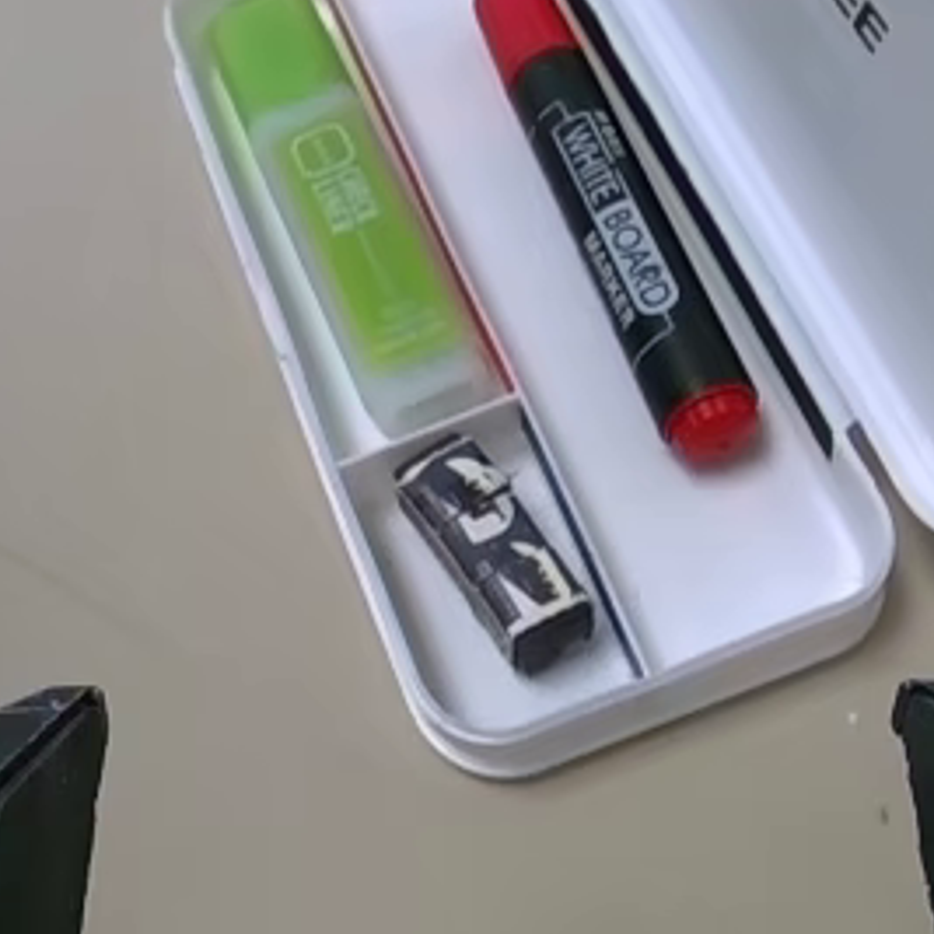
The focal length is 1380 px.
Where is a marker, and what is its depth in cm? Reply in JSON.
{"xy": [680, 351], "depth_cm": 24.3}
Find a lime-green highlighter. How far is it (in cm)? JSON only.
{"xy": [393, 306], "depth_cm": 26.1}
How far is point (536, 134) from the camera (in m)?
0.27
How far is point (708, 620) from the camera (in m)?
0.24
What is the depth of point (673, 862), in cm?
22.9
